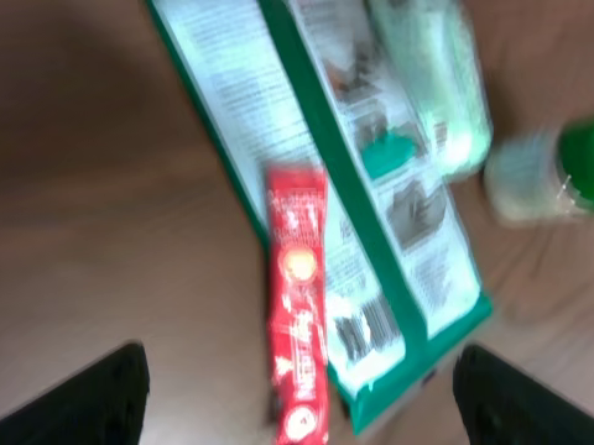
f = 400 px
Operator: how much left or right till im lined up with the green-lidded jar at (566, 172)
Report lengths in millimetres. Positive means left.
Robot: -180
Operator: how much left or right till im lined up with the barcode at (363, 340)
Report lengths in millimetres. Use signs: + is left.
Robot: -38
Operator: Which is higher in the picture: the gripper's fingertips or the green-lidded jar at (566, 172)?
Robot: the green-lidded jar at (566, 172)
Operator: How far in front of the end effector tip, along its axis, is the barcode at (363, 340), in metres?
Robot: 0.109
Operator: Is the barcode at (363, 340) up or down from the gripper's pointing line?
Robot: down
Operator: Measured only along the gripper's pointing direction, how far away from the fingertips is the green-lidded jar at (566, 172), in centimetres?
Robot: 18.5
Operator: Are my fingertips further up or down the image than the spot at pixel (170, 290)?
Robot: down
